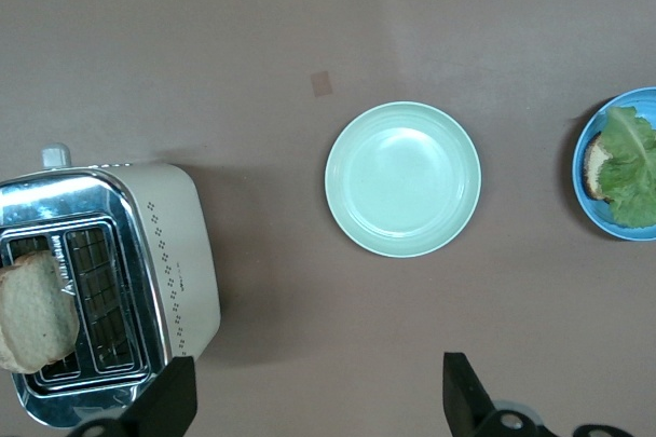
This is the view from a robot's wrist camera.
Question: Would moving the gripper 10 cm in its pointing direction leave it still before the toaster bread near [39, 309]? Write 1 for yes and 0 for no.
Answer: 1

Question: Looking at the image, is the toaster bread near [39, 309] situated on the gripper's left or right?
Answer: left

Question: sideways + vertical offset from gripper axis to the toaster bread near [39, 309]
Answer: 27.0 cm to the left, 5.0 cm down

